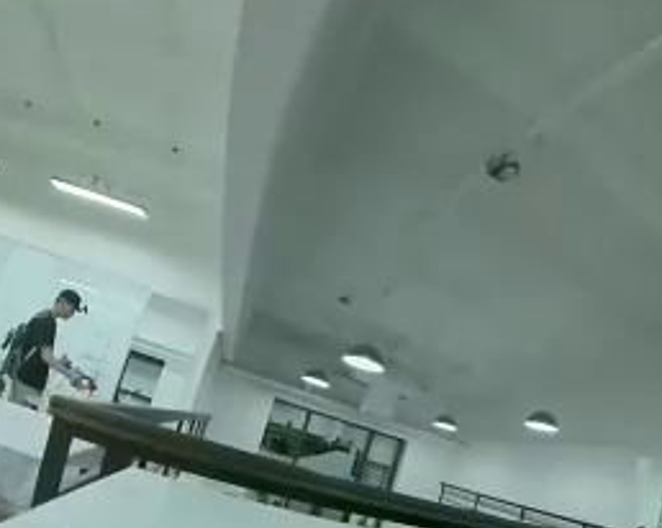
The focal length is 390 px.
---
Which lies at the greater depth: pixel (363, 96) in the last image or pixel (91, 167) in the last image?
pixel (91, 167) in the last image
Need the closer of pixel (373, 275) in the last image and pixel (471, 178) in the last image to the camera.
pixel (471, 178) in the last image
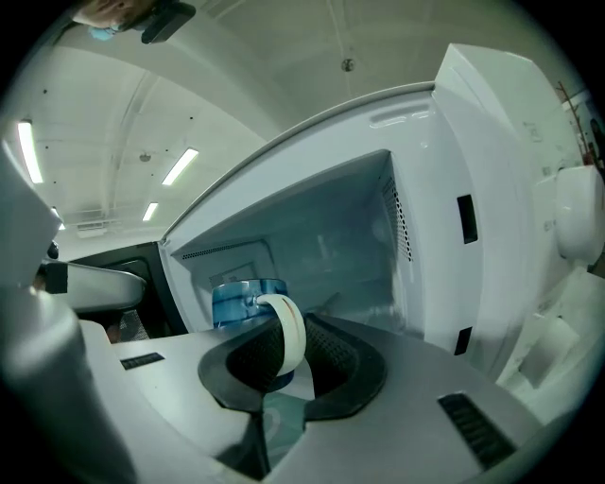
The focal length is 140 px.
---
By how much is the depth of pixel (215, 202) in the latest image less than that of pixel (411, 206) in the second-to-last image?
12ft
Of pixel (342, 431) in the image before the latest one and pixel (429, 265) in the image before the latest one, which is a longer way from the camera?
pixel (342, 431) in the image before the latest one
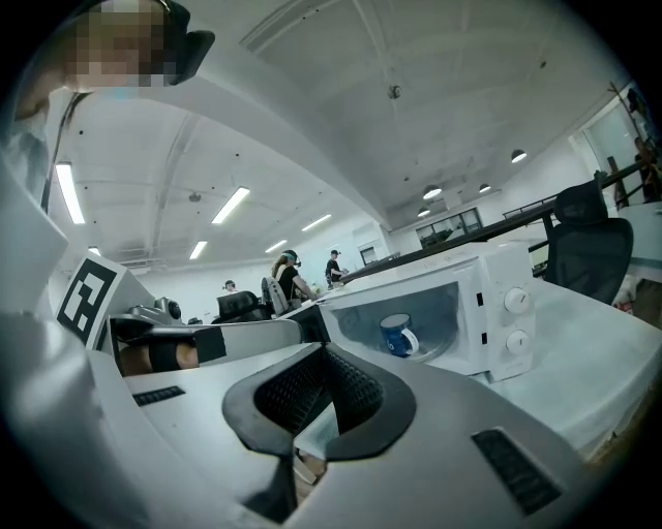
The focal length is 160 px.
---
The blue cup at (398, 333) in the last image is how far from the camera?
1ft
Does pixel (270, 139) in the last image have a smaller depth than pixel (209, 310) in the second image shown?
no
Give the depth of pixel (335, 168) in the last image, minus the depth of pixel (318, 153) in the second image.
5ft
